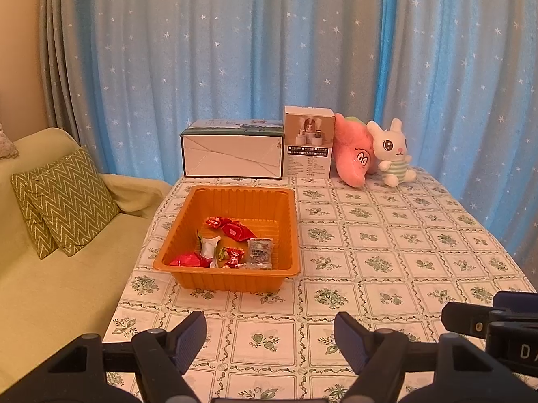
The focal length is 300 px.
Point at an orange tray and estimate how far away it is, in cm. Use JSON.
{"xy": [267, 211], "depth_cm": 63.6}
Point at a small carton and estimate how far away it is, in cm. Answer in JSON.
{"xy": [308, 127], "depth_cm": 75.3}
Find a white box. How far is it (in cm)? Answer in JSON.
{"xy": [216, 146], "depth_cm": 76.6}
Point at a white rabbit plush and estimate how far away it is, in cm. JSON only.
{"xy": [389, 143], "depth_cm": 75.1}
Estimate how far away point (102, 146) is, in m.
1.307
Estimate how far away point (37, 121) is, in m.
1.151
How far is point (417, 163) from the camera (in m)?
1.004
